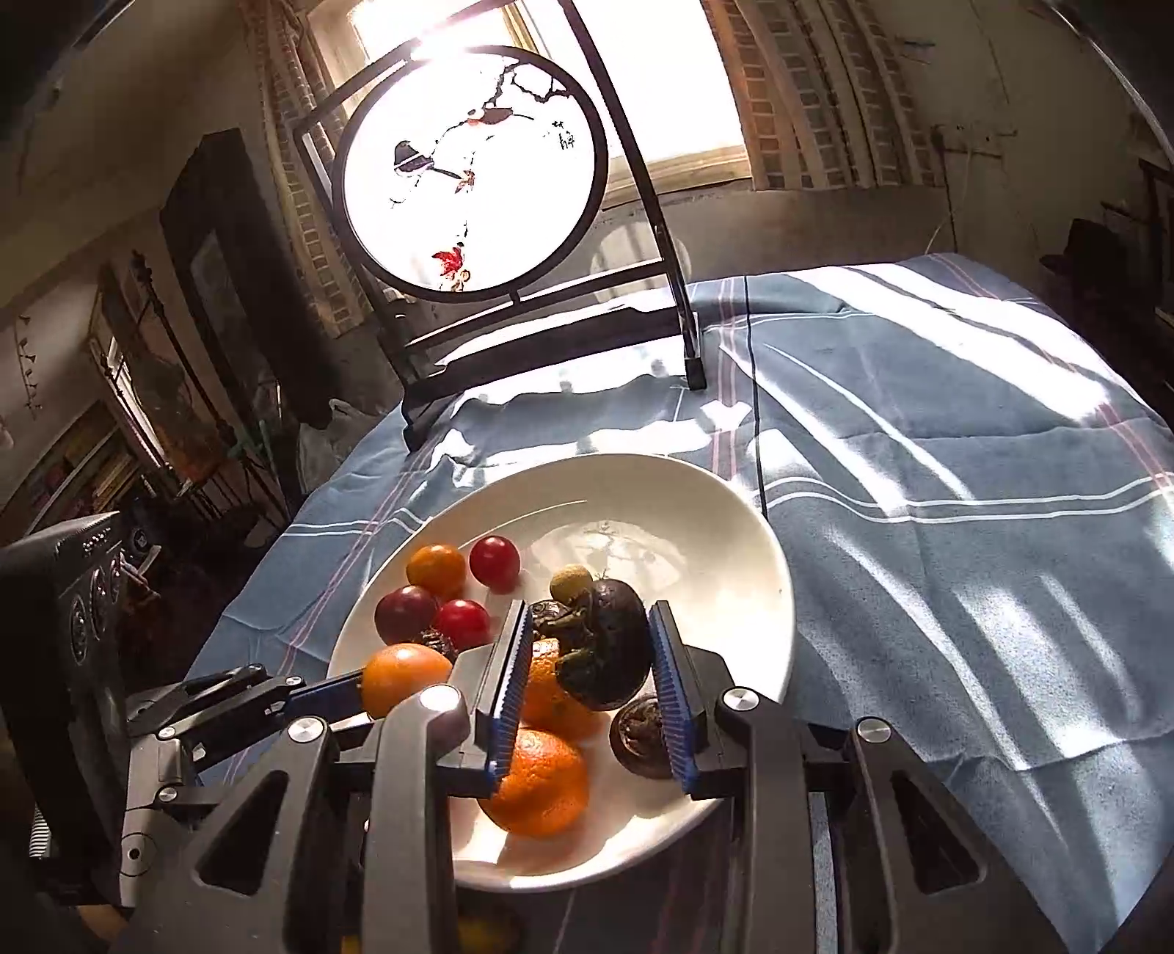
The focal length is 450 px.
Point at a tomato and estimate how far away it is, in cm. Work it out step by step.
Location: (495, 561)
Edges: (494, 536), (494, 592)
Apparent size = 592 - 536 = 56 px
True size ≈ 3.4 cm
Depth = focal length · true size / apparent size = 450 · 3.4 / 56 = 27.3 cm
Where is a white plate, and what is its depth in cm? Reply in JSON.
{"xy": [658, 525], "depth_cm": 25.7}
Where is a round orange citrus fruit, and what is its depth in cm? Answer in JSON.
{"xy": [548, 707], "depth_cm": 16.6}
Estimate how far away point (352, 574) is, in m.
0.350
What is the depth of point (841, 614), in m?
0.178
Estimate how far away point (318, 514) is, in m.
0.452
